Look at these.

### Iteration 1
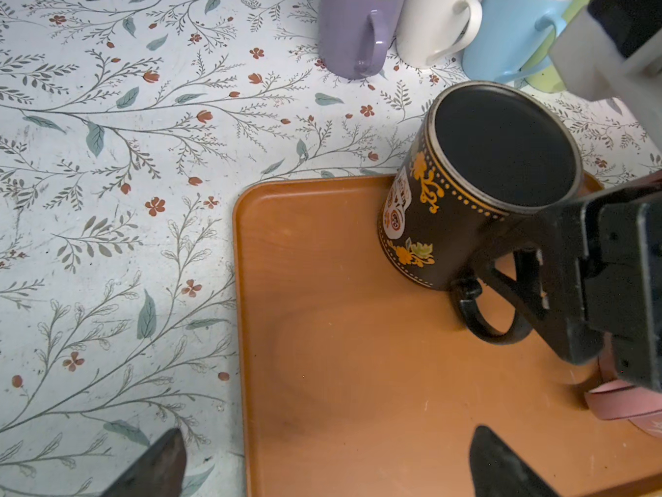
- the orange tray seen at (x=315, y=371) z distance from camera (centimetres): 24.0
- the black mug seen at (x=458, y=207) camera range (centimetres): 20.3
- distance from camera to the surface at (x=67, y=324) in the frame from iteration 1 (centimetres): 23.2
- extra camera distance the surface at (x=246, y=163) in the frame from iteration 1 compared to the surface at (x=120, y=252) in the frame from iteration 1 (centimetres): 5.5

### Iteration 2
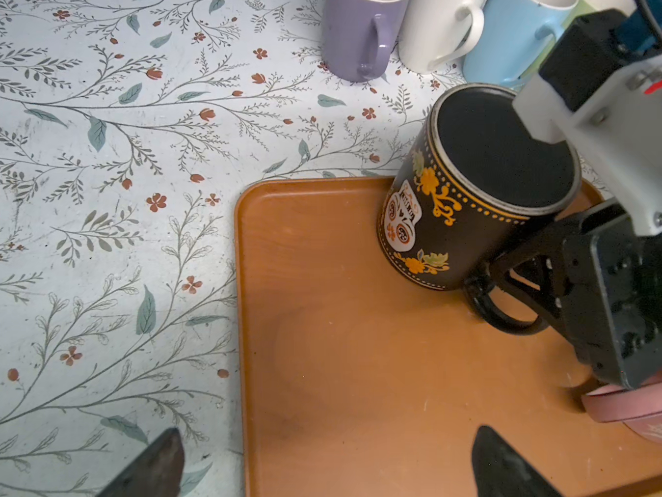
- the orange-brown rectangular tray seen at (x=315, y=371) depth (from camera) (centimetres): 23.9
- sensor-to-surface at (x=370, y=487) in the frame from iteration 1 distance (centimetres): 21.3
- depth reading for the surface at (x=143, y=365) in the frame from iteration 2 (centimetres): 22.5
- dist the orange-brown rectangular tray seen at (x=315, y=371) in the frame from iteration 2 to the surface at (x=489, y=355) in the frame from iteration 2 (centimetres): 14.3
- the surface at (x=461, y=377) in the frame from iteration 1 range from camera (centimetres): 25.4
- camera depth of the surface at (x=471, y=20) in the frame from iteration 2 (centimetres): 35.7
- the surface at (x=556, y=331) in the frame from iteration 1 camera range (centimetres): 15.7
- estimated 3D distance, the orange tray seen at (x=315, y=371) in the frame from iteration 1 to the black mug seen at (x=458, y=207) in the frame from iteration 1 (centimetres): 14.4
